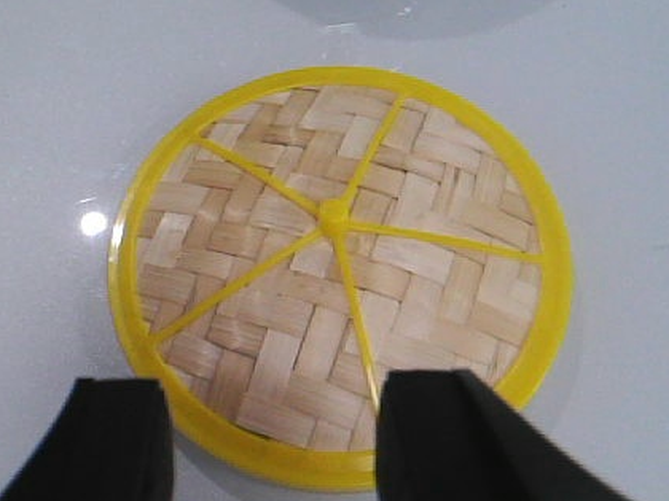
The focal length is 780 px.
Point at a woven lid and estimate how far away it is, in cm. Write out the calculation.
Position in the image: (336, 229)
Edges: (142, 373), (532, 162)
Size in the image = √((532 - 142)² + (373 - 162)²) = 443 px
True size ≈ 21.7 cm
Distance = focal length · true size / size in the image = 780 · 21.7 / 443 = 38.2 cm
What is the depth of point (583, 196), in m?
0.407
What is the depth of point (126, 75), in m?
0.463
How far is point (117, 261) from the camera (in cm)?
38.4
